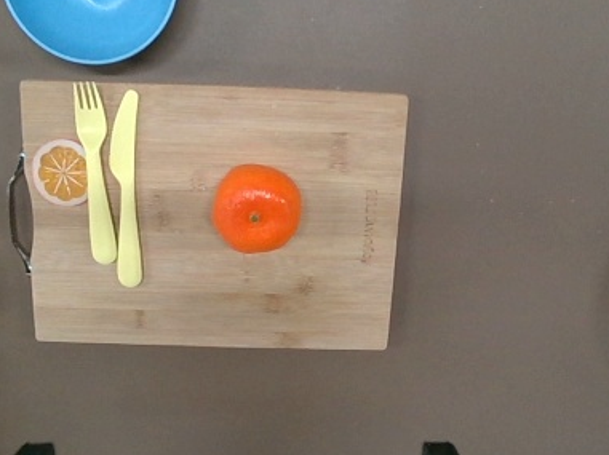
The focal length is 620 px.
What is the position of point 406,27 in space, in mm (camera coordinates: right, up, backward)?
(87, 172, -533)

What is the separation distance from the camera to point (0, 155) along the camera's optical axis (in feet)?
1.750

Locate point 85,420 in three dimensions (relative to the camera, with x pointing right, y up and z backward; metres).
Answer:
(-0.215, -0.190, -0.600)

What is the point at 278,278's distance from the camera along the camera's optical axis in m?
0.566

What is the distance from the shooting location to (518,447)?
64.1 cm

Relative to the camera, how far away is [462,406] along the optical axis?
625 mm

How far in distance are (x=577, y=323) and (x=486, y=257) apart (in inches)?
4.62

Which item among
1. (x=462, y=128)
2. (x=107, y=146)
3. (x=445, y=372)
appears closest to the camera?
(x=107, y=146)

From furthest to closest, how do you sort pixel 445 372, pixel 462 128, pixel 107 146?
pixel 445 372
pixel 462 128
pixel 107 146

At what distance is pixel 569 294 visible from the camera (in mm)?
605

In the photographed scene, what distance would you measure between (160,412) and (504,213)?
1.249 ft

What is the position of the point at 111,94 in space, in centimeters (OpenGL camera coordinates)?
(-16.3, 11.2, -51.5)

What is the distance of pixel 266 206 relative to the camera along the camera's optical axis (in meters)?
0.491

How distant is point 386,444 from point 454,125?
0.323m

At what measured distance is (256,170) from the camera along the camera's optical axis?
1.683ft

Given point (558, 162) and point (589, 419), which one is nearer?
point (558, 162)

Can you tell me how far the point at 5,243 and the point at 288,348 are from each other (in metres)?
0.279

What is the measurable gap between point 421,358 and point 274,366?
5.65 inches

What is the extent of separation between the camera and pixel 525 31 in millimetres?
541

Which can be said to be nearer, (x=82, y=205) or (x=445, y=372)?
(x=82, y=205)

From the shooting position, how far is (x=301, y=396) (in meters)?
0.610

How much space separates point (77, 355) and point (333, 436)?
0.263 m

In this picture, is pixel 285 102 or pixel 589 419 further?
pixel 589 419
